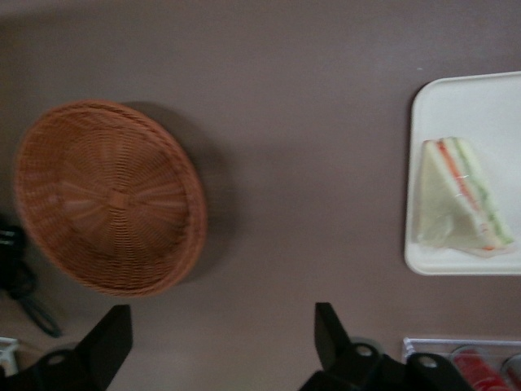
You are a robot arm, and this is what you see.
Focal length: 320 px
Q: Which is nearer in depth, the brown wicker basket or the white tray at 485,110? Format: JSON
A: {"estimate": "white tray"}
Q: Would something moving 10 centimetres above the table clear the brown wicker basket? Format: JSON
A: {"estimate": true}
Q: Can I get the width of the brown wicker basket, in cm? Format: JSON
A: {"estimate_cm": 28.8}
